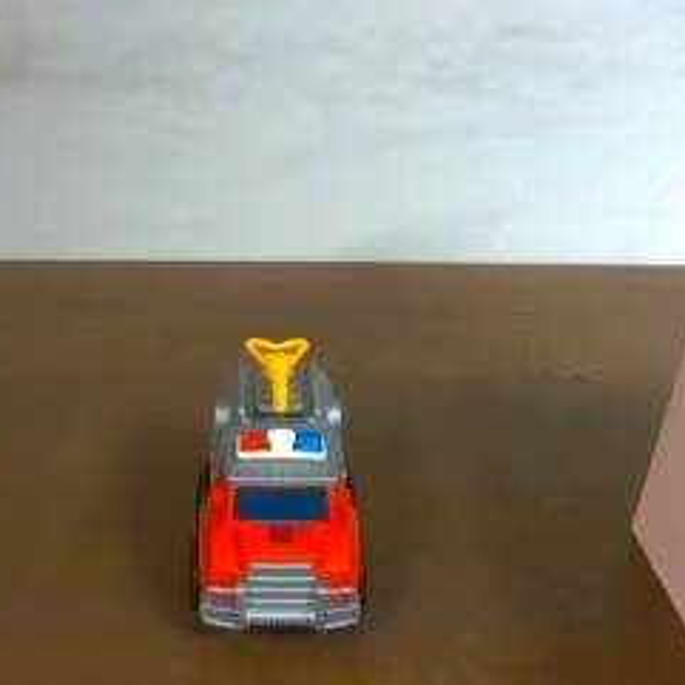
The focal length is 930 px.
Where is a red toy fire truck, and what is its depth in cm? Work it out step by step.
Pixel: (279, 552)
Edge pixels: (279, 342), (279, 626)
Span in pixels = 626 - 342 = 284 px
Real span ~ 10.7 cm
Depth = focal length * real span / span in pixels = 930 * 10.7 / 284 = 35.0 cm
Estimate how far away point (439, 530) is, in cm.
39.2
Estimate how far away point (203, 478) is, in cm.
40.5
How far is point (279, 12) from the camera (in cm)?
54.4
